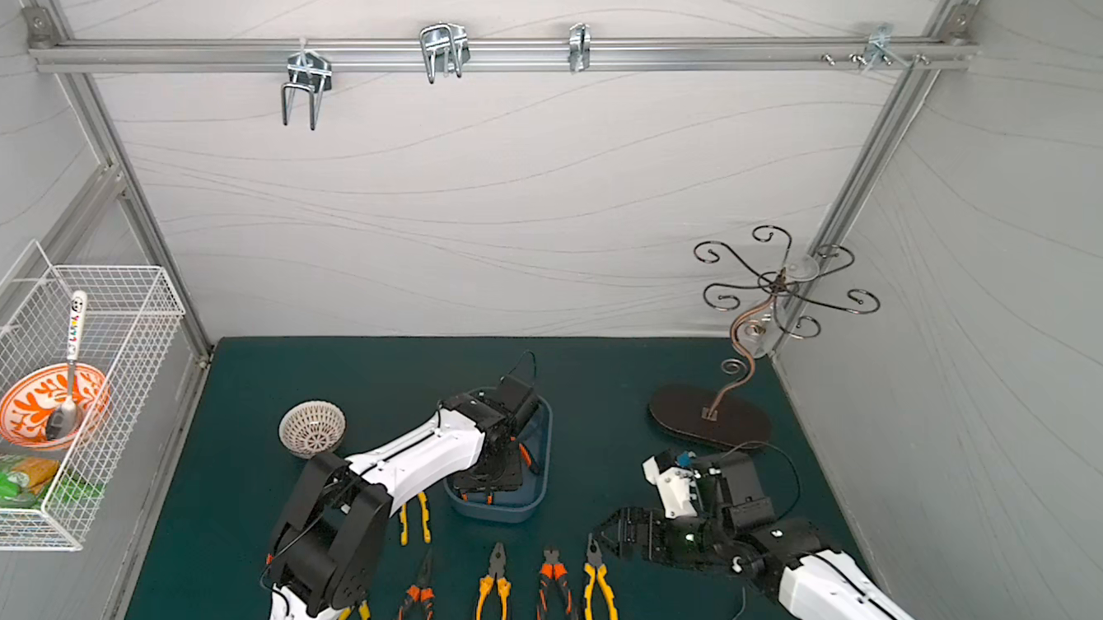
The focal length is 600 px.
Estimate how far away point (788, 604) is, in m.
0.573
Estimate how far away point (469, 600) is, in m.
0.889
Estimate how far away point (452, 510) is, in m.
0.993
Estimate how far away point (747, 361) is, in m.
0.991
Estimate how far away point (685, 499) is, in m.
0.764
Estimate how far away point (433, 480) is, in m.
0.650
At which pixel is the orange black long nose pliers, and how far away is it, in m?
(415, 594), 0.889 m
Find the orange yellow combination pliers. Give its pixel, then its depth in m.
(497, 575), 0.908 m
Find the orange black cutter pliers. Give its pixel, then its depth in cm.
(553, 571), 91.3 cm
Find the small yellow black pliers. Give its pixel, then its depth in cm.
(595, 570), 91.4 cm
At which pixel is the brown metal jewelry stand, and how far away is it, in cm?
(684, 411), 111.0 cm
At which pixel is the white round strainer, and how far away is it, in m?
(313, 429), 1.082 m
